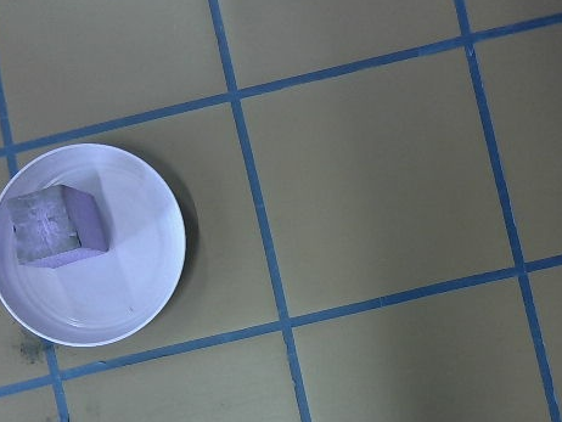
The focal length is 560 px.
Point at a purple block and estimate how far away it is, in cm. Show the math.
Location: (56, 221)
Edges: (15, 238), (99, 213)
Apparent size = √((99 − 15)² + (238 − 213)²) = 88 px
Actual size ≈ 7.9 cm
Distance from the camera = focal length × actual size / apparent size = 560 × 7.9 / 88 = 50.3 cm
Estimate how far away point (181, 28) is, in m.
0.580
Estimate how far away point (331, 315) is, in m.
0.563
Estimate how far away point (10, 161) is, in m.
0.581
